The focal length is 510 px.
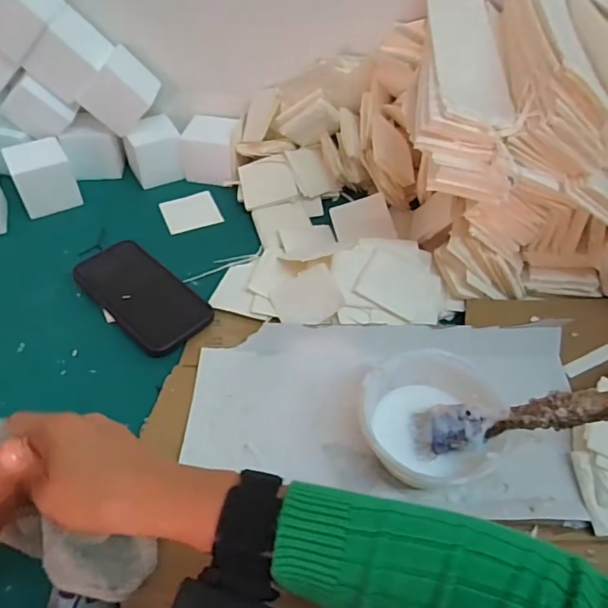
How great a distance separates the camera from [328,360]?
476 mm

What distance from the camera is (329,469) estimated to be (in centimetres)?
41.8

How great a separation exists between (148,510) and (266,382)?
20.1 cm

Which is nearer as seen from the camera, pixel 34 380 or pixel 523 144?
pixel 523 144

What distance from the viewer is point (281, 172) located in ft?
2.143

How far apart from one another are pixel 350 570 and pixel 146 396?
271 mm

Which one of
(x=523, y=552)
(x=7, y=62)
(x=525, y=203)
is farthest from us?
(x=7, y=62)

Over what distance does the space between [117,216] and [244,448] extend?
37.4 cm

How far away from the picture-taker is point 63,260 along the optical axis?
0.592m

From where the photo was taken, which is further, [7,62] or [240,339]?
[7,62]

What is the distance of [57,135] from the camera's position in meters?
0.652

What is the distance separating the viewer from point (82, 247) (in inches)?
23.94

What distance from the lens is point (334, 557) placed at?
26.4 cm

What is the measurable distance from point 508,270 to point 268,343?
0.257 m

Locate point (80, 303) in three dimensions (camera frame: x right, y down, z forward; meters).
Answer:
(-0.240, 0.000, 0.543)

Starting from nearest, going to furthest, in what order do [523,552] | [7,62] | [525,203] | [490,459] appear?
1. [523,552]
2. [490,459]
3. [525,203]
4. [7,62]

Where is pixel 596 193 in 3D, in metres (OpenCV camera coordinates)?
(0.243, -0.092, 0.421)

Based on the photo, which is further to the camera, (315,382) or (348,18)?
(348,18)

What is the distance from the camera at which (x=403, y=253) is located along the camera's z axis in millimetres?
545

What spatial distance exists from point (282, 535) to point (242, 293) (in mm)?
313

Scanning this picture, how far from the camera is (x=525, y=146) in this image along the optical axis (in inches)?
16.52

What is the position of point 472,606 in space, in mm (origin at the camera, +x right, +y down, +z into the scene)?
(81, 146, 244)

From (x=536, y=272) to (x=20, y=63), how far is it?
63.2 cm
